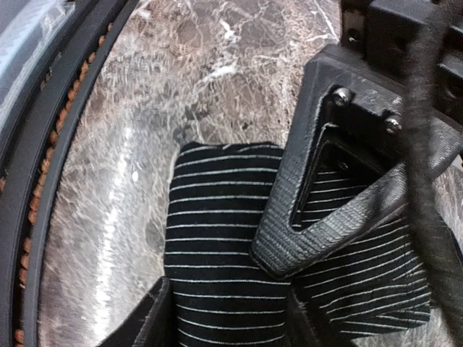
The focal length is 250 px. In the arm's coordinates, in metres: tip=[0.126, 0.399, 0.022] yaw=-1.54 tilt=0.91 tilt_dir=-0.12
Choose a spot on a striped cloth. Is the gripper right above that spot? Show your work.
Striped cloth: at (370, 289)
Where the gripper would land: (225, 299)
Gap right in the image ≈ 0.076 m
Gap up in the image ≈ -0.003 m
Image right, in the arm's axes = (cos(yaw), sin(yaw)) = (cos(-1.54), sin(-1.54)) = (0.031, -1.000)
Image up, in the arm's axes = (-sin(yaw), cos(yaw)) = (1.000, 0.031)
Move = gap right * image right + gap up * image up = 0.076 * (0.031, -1.000) + (-0.003) * (1.000, 0.031) = (-0.001, -0.076) m
Goal = tip + move = (0.126, 0.399) + (-0.001, -0.076) = (0.125, 0.323) m
Length of the move = sqrt((-0.001)^2 + (-0.076)^2) = 0.076 m
Lined up (within 0.02 m)? 0.076 >= 0.02, so no
